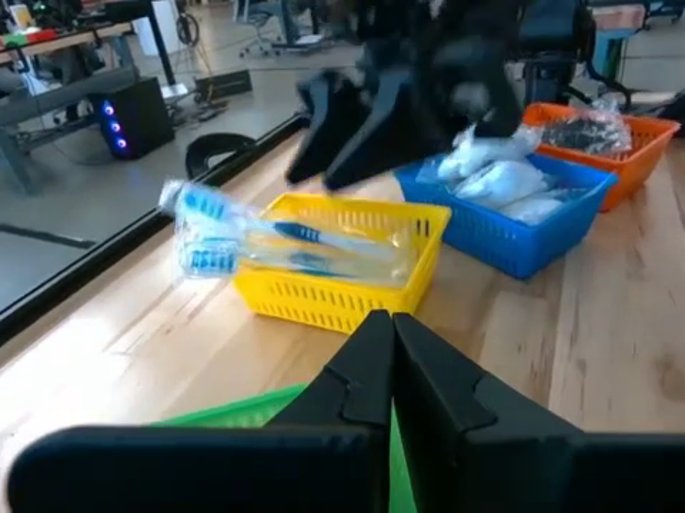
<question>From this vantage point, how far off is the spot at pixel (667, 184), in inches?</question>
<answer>Estimated at 18.3 in.</answer>
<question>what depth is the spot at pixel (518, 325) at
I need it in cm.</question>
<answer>Roughly 32.4 cm.</answer>
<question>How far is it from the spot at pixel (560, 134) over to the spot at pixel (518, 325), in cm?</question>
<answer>My estimate is 23.7 cm.</answer>
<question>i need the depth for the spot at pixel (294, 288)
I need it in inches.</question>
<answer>Depth: 12.8 in.</answer>
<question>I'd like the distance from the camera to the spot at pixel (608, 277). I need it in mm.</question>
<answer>Around 354 mm.</answer>
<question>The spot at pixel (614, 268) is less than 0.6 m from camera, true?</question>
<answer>yes</answer>
